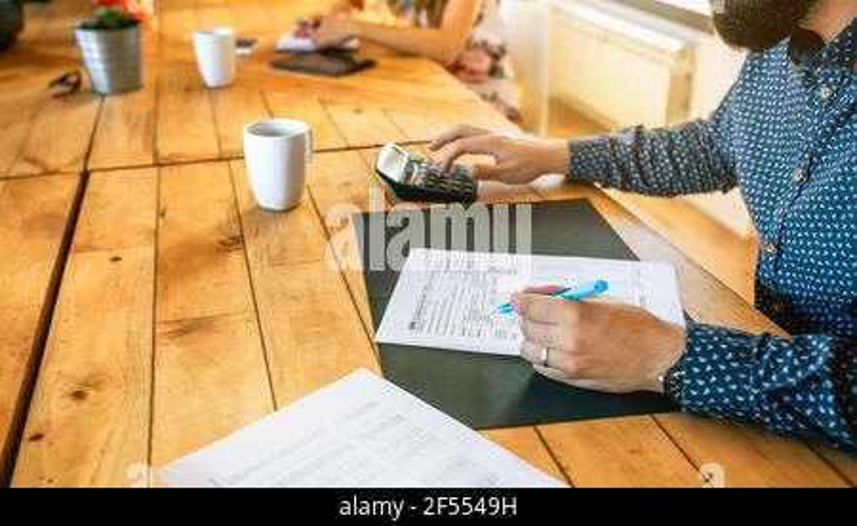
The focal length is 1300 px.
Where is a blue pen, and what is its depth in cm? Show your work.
Location: (566, 294)
Endpoints: (494, 311), (608, 284)
Span in pixels = √((608 - 494)² + (311 - 284)²) = 117 px
Actual span ≈ 9.3 cm
Depth = focal length · actual span / span in pixels = 1300 · 9.3 / 117 = 103.3 cm
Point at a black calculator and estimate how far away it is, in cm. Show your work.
Location: (423, 178)
Endpoints: (376, 164), (478, 193)
Span in pixels = √((478 - 376)² + (193 - 164)²) = 106 px
Actual span ≈ 11.1 cm
Depth = focal length · actual span / span in pixels = 1300 · 11.1 / 106 = 136.1 cm
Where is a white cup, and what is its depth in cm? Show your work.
Location: (279, 161)
Endpoints: (277, 119), (279, 210)
Span in pixels = √((279 - 277)² + (210 - 119)²) = 91 px
Actual span ≈ 9.2 cm
Depth = focal length · actual span / span in pixels = 1300 · 9.2 / 91 = 131.4 cm
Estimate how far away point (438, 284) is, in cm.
114.9
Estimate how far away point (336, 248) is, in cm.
123.2
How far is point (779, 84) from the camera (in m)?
1.26
